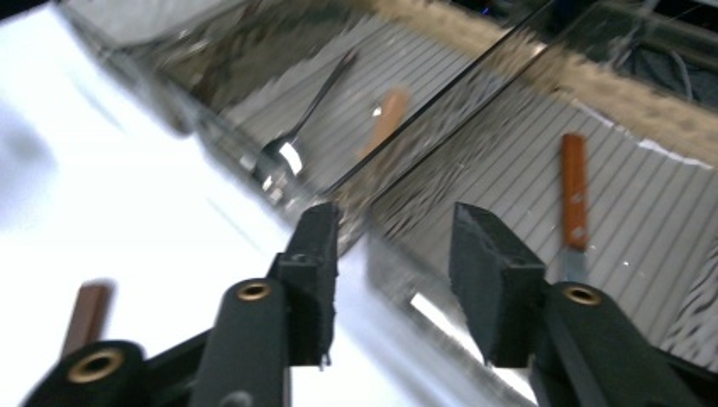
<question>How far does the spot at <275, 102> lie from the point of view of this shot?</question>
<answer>32.4 cm</answer>
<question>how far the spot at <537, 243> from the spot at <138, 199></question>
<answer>28.4 cm</answer>
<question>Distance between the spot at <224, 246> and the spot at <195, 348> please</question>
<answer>19.3 cm</answer>
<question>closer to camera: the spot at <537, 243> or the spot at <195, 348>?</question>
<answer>the spot at <195, 348></answer>
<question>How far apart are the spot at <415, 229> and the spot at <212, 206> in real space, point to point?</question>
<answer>14.6 cm</answer>
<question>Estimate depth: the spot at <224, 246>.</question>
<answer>24.8 cm</answer>
